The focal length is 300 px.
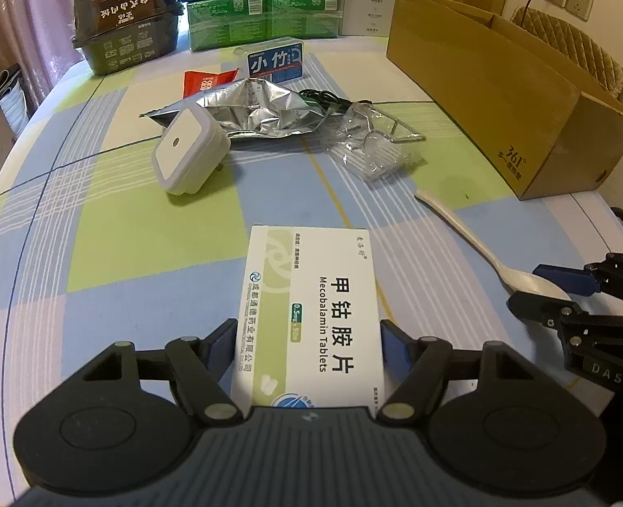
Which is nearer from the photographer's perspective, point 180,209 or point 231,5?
point 180,209

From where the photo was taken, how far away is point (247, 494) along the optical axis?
0.128ft

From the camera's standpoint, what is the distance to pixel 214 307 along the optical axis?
167 millimetres

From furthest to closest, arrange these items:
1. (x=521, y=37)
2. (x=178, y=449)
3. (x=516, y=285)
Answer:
(x=521, y=37)
(x=516, y=285)
(x=178, y=449)

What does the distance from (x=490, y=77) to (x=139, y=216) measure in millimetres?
333

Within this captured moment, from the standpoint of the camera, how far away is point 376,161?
236 millimetres

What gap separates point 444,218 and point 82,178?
323mm

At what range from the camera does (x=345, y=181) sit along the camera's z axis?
23.0 cm

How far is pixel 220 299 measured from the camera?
0.558 feet

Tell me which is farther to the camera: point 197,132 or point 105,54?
point 105,54

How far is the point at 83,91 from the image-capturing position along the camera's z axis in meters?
0.33

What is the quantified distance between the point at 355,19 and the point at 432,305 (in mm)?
513

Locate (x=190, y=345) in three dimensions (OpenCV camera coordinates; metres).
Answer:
(-0.040, 0.031, 0.093)

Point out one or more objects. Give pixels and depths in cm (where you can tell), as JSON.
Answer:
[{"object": "Mecobalamin tablet box", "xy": [312, 308]}, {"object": "checked tabletop", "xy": [153, 251], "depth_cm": 18.5}]

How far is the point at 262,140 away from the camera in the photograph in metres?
0.25

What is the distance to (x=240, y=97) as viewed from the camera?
0.23 m

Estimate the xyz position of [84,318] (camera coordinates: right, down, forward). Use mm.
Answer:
(-147, 42, 154)

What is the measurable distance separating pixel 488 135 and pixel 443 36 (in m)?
0.13
